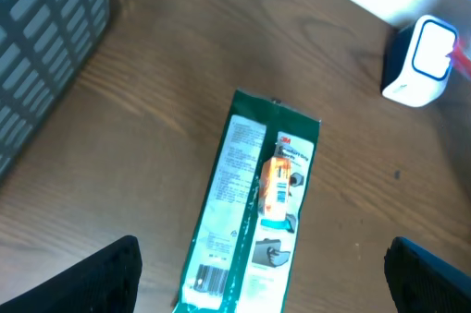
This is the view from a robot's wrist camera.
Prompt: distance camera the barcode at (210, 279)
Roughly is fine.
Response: I'd say 0.36 m.

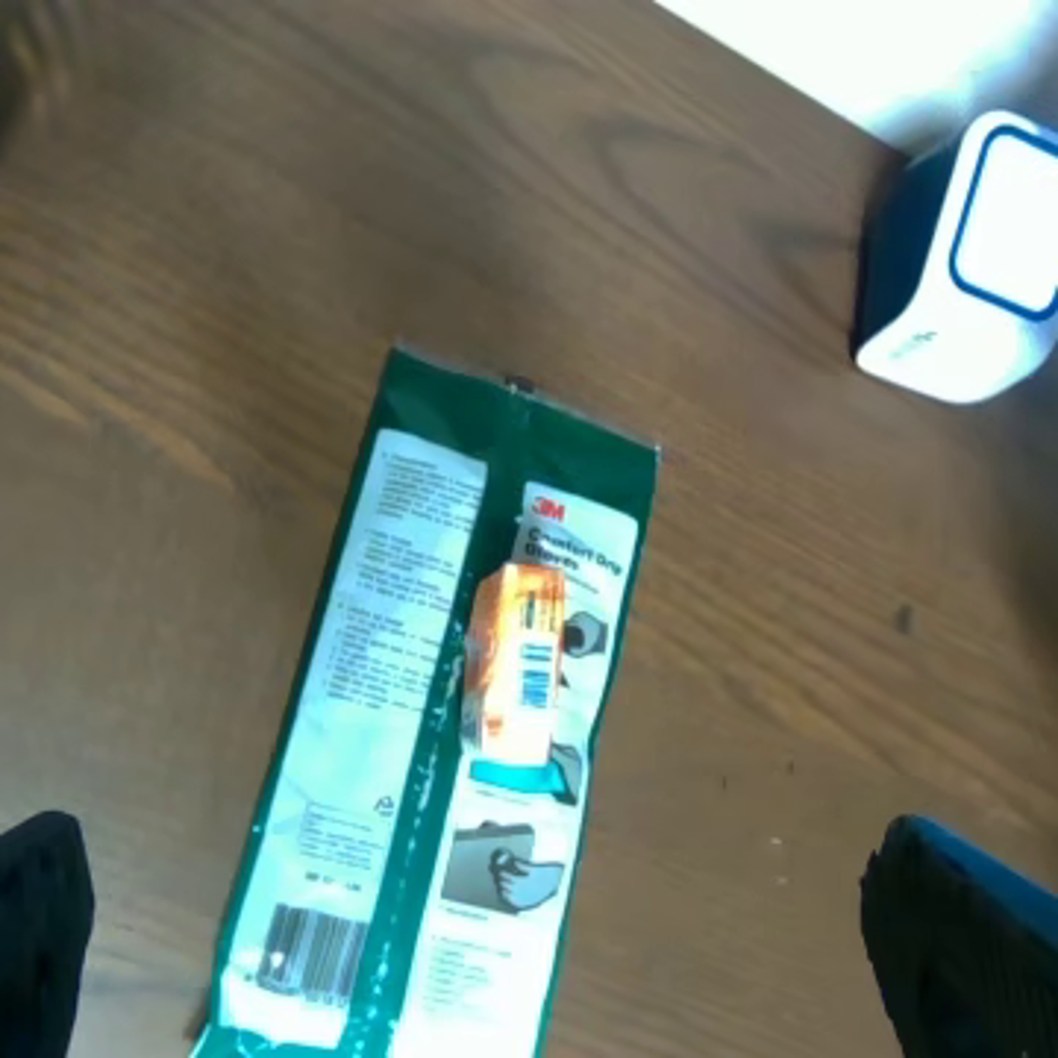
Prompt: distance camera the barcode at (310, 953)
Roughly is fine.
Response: I'd say 0.36 m.

